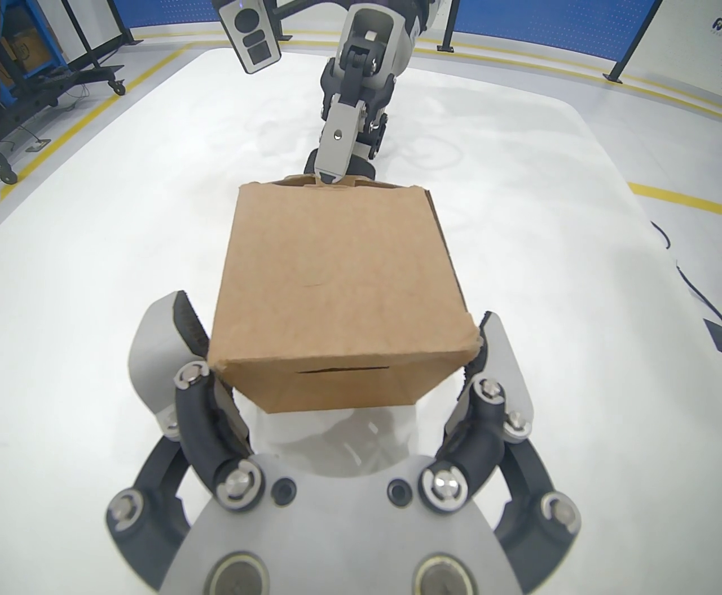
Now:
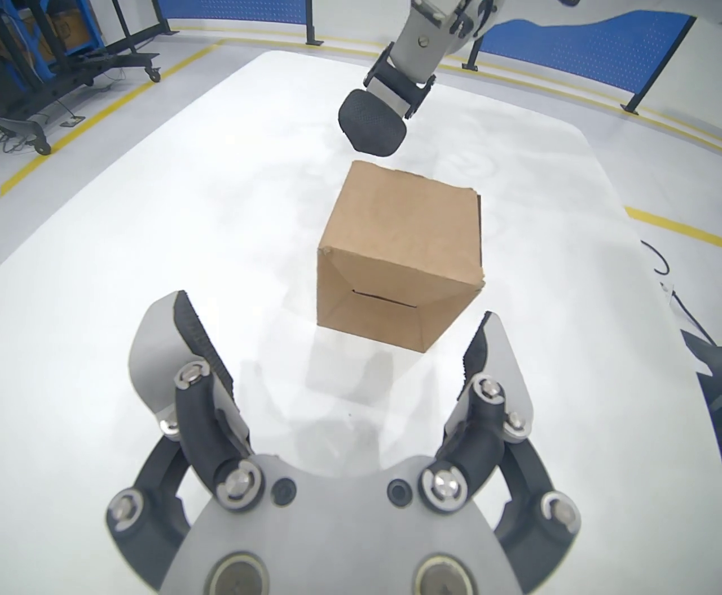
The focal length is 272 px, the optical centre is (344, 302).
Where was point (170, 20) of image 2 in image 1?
[133, 29]
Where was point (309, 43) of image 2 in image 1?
[277, 38]
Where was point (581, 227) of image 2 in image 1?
[594, 229]
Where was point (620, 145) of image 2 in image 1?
[607, 116]
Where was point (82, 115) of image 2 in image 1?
[48, 137]
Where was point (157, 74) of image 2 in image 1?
[121, 86]
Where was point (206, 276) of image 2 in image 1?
[101, 362]
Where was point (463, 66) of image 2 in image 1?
[439, 48]
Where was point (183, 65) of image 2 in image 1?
[149, 74]
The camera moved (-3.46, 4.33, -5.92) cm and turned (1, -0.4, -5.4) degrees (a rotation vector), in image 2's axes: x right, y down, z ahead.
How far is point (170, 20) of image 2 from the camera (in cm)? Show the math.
In image 1: (133, 29)
Lens distortion: too large to triangulate
Depth by eye ≈ 244.3 cm
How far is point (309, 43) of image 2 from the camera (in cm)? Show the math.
In image 1: (277, 38)
Lens distortion: too large to triangulate
Depth by eye ≈ 235.9 cm
